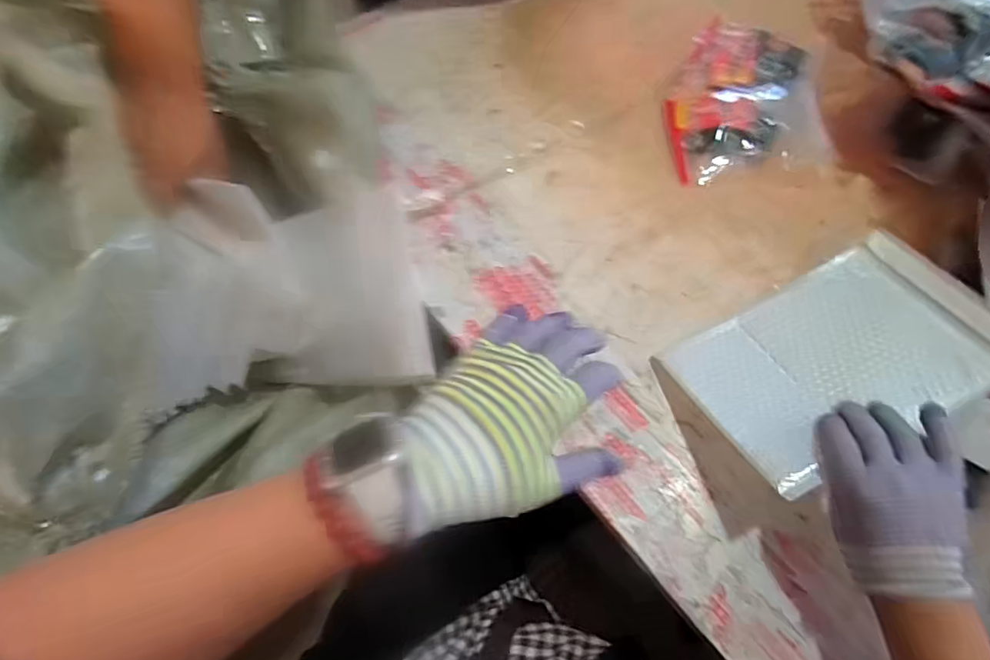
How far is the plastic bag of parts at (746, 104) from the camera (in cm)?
66.2
